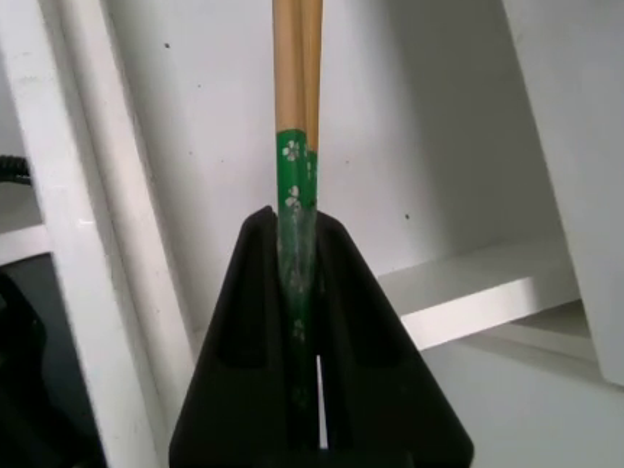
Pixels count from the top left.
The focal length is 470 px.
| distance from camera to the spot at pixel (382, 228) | 37 centimetres |
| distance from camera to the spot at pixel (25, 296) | 43 centimetres |
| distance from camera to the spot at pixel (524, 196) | 40 centimetres |
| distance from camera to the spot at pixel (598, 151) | 18 centimetres |
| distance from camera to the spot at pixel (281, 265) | 10 centimetres |
